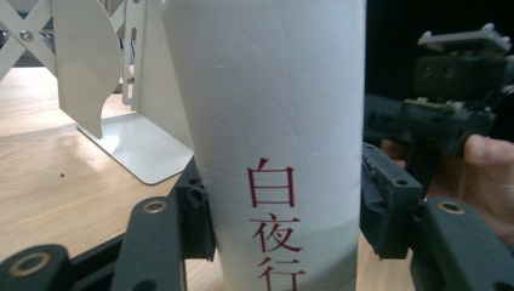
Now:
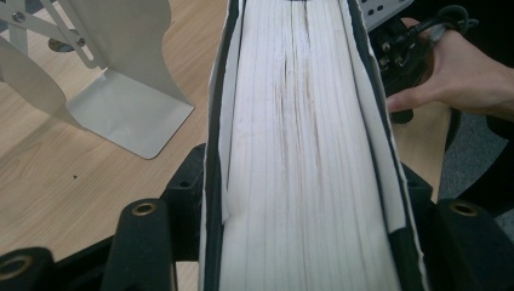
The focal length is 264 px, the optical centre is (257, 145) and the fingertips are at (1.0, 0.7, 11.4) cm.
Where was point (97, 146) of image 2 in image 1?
[99, 159]
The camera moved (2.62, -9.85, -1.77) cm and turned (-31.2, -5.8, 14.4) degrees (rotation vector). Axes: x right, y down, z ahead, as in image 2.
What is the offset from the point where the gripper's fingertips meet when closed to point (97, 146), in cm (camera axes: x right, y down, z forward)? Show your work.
Same point in image 1: (99, 159)
Lens distortion: small
With the camera's turn undone = (99, 159) rotated by (31.2, 5.8, -14.4) degrees = (112, 49)
Disparity in y = 49 - 146 = -97 px
Pixels from centre = 49 - 145 = -96 px
Depth = (focal length * move down - pixels from centre * move ahead) / disparity = (264 * (-9.85) - (-96) * (-1.77)) / (-97) = (-2600.4 - 169.92) / (-97) = -2770.32 / (-97) = 28.6 cm
Right of the camera ~ -17.5 cm
Down from the camera ~ 0.0 cm
Offset = (right, down, depth) - fingertips = (-17.5, 0.0, 28.6) - (1.0, 0.7, 11.4) = (-18.5, -0.7, 17.2) cm
Would the fingertips close on that exact spot? no
